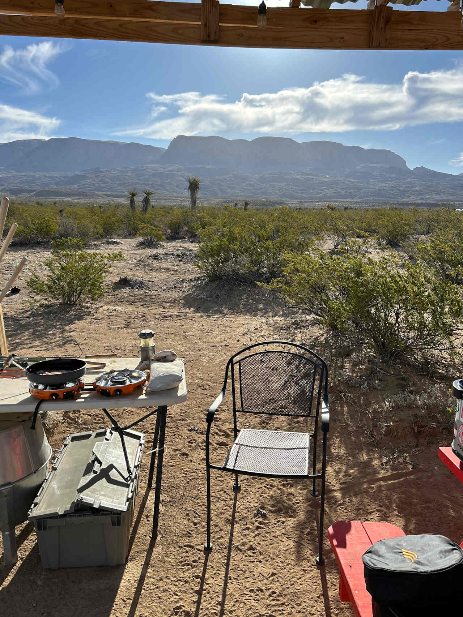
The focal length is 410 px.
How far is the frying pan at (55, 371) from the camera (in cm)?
215.8
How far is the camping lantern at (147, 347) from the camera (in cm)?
268.2
